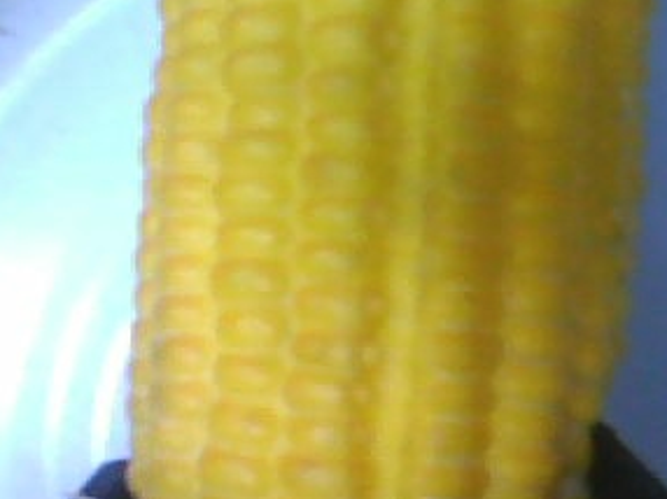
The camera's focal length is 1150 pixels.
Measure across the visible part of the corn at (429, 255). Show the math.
True size ≈ 4.5 cm
Endpoints: (140, 238), (628, 268)
Size in the image = √((628 − 140)² + (268 − 238)²) = 489 px
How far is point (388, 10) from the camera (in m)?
0.097
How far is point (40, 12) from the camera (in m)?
0.160
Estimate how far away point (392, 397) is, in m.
0.094
